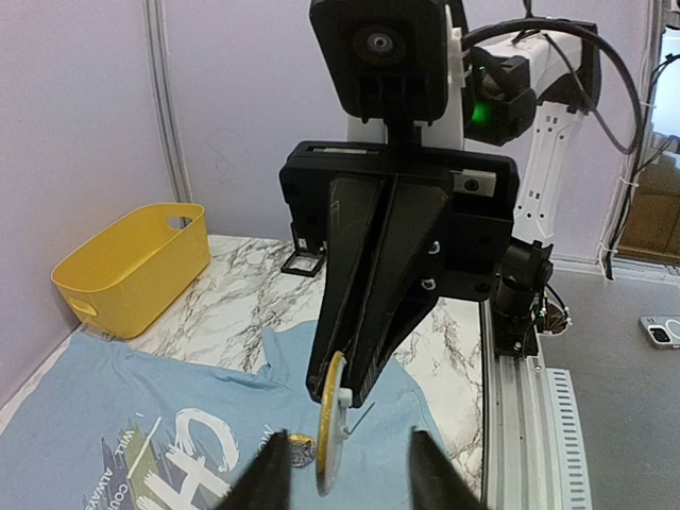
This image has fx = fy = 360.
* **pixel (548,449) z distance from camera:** 13.3 inches
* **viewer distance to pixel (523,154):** 22.8 inches
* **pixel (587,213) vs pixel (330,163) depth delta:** 18.5 inches
